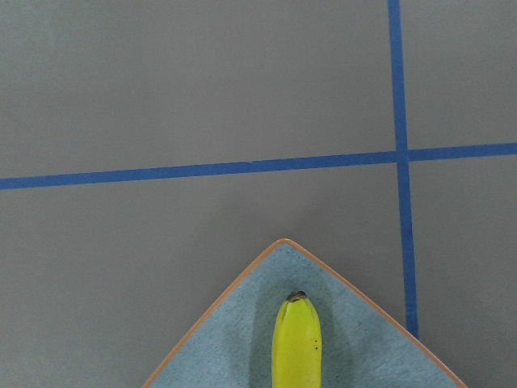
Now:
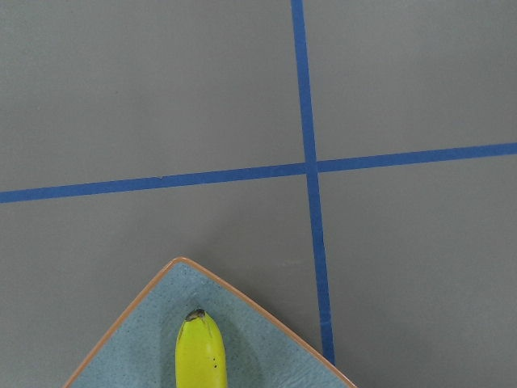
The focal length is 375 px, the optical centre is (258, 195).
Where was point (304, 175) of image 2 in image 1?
[395, 164]
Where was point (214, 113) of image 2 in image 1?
[306, 100]
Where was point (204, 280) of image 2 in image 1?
[306, 263]
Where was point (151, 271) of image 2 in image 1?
[237, 254]
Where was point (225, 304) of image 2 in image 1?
[324, 287]
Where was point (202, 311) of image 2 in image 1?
[304, 293]
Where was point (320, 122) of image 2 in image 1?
[413, 111]
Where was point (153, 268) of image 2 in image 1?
[240, 252]
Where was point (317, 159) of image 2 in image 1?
[409, 148]
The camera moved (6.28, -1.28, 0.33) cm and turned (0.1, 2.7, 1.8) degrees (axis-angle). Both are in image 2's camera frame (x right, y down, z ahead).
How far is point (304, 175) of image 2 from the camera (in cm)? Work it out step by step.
Same point in image 1: (395, 164)
Lens distortion: small
Without the rotation = (395, 164) rotated by (-0.1, -2.7, -1.8) degrees = (374, 161)
Parallax in x = 374 − 304 = 70 px
Pixels from centre = 374 − 258 = 116 px
Depth = (focal length × move right − pixels from centre × move ahead) ÷ parallax = (375 × 6.28 − 116 × 0.33) ÷ 70 = (2355 − 38.28) ÷ 70 = 2316.72 ÷ 70 = 33.1 cm
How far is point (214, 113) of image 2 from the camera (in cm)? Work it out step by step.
Same point in image 1: (306, 100)
Lens distortion: small
Without the rotation = (306, 100) rotated by (-0.1, -2.7, -1.8) degrees = (285, 100)
Parallax in x = 285 − 214 = 71 px
Pixels from centre = 285 − 258 = 27 px
Depth = (focal length × move right − pixels from centre × move ahead) ÷ parallax = (375 × 6.28 − 27 × 0.33) ÷ 71 = (2355 − 8.91) ÷ 71 = 2346.09 ÷ 71 = 33.0 cm
